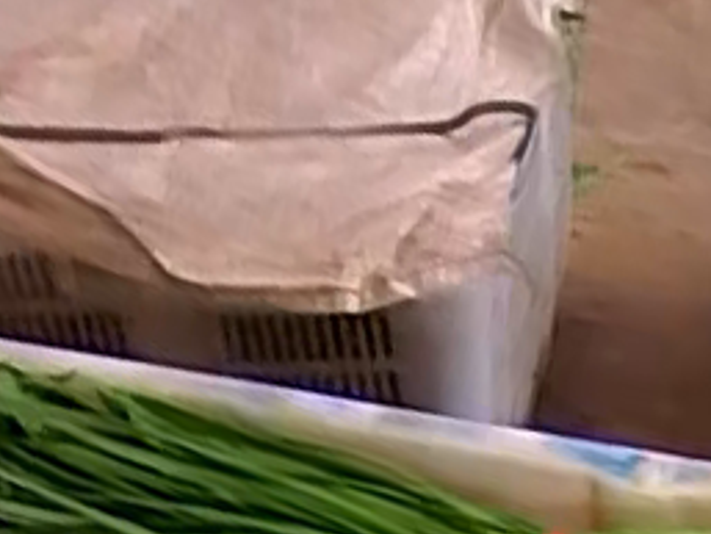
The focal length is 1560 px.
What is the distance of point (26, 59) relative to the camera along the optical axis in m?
1.173

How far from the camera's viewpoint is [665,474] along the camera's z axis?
2.245 feet

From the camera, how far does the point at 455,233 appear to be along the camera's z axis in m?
0.924

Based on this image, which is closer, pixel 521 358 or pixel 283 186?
pixel 283 186

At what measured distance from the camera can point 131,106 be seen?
1.129m

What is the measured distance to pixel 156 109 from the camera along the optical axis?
1.111 metres

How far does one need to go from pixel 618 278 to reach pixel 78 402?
1.063 m

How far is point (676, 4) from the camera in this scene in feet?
7.219

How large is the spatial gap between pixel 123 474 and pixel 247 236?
27.9cm

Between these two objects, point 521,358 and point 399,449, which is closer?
point 399,449

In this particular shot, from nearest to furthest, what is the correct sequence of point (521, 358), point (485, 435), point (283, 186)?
point (485, 435) < point (283, 186) < point (521, 358)

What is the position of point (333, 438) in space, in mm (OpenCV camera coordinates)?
(-10, 81, 745)

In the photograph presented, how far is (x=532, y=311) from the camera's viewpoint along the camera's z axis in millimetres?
1192

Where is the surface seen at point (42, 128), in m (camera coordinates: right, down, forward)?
(-0.212, -0.094, 1.125)

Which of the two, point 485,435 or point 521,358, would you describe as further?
point 521,358

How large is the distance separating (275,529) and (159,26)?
1.849 ft

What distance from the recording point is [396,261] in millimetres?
909

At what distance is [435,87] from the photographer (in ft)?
3.675

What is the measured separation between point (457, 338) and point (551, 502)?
428 millimetres

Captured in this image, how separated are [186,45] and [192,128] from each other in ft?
0.330

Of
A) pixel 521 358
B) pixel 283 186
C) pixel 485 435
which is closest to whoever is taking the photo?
pixel 485 435

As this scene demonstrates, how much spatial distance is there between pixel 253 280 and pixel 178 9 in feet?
1.011

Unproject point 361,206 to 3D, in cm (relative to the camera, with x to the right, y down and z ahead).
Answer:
(0.4, -3.7, 96.0)
